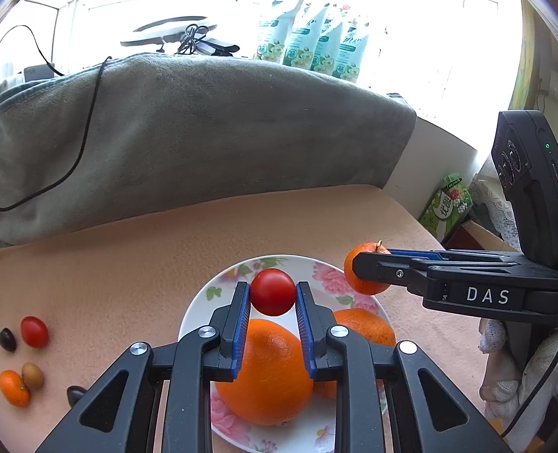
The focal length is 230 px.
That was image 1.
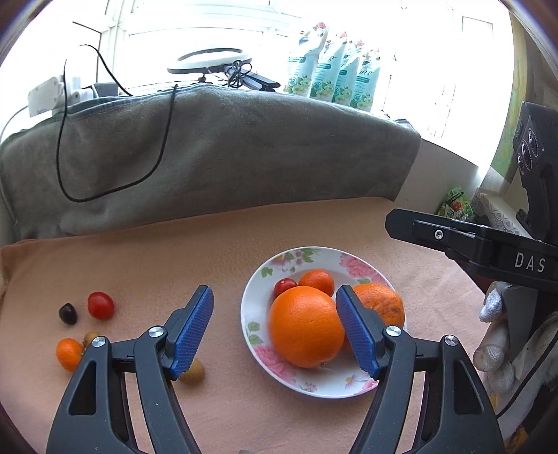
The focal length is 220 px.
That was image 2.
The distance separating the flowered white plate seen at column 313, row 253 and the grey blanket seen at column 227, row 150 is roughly 16.8cm.
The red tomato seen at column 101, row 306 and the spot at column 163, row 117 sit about 22.6cm from each other.
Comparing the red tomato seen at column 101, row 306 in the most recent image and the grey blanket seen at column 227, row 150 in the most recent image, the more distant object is the grey blanket.
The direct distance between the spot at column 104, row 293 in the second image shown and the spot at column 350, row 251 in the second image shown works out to 34.1cm.
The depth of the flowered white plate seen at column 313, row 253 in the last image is 26.4cm.
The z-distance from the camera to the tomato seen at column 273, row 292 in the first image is 11.1cm.
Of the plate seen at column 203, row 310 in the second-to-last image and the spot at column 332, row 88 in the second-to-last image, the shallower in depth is the plate seen at column 203, row 310 in the second-to-last image.
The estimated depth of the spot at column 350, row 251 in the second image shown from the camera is 31.7cm.
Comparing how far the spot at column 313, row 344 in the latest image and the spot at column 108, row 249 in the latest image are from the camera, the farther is the spot at column 108, row 249 in the latest image.
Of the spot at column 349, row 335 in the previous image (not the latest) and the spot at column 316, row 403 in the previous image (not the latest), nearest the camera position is the spot at column 349, row 335 in the previous image (not the latest).
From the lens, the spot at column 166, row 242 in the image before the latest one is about 23.4cm away.
